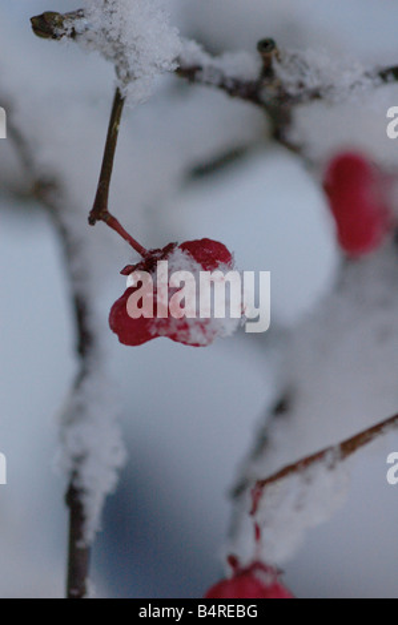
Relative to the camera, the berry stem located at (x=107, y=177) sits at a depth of 0.098 metres.
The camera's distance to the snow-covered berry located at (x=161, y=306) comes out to 0.098 metres.
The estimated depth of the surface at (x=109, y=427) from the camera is 0.130 metres.
